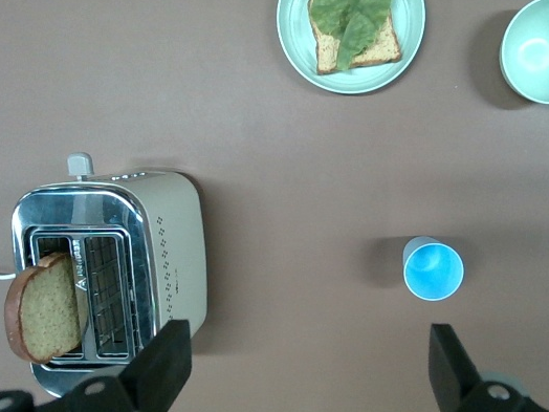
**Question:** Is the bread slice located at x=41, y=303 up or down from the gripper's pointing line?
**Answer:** Go down.

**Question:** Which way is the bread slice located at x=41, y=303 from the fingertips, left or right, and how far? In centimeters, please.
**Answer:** Probably 29.8 cm left.

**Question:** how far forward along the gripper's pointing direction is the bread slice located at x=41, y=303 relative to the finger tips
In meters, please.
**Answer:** 0.249 m.

